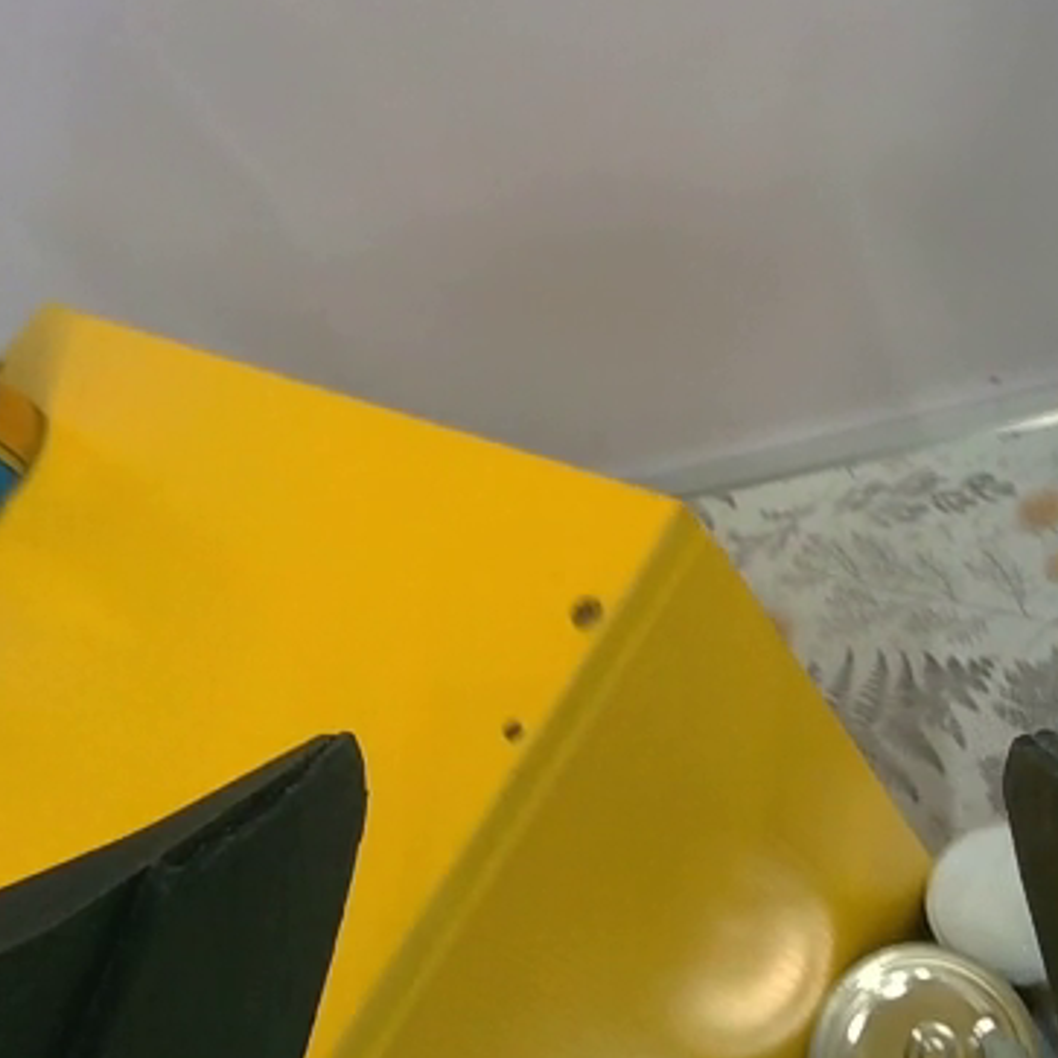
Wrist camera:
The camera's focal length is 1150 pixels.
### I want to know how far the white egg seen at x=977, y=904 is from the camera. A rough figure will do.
47cm

